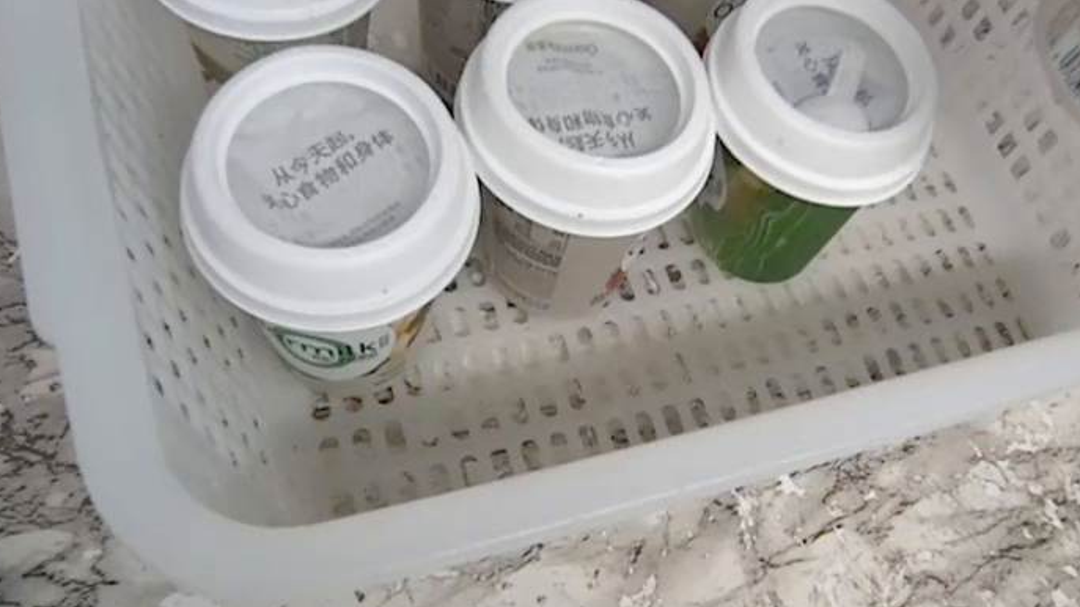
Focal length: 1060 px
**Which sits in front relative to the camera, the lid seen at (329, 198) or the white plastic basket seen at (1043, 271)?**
The lid

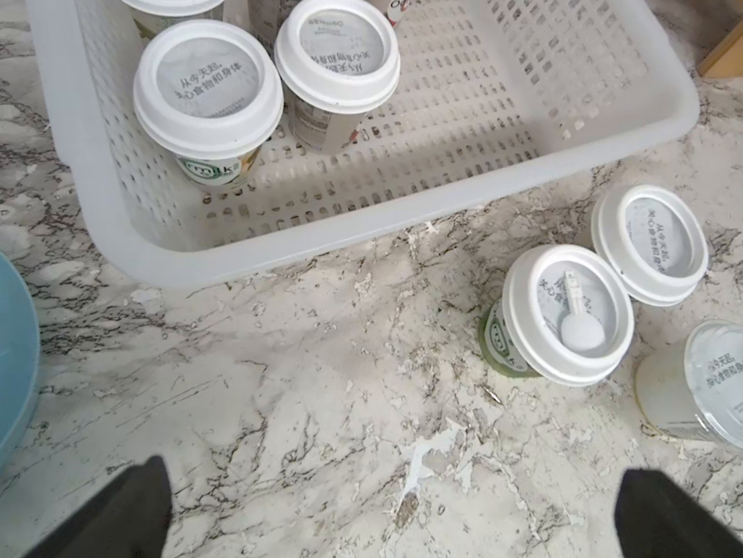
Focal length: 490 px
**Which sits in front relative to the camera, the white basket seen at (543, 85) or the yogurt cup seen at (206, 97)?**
The yogurt cup

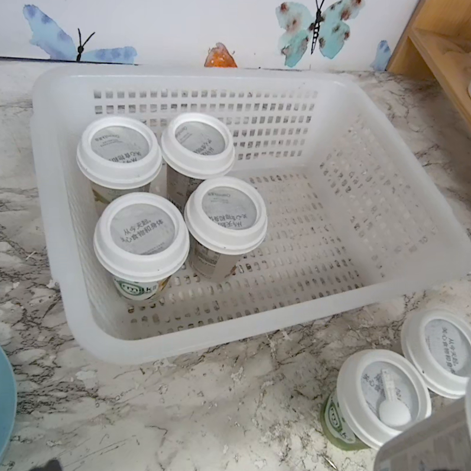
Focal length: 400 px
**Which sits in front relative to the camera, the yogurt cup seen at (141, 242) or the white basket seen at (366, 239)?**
The yogurt cup

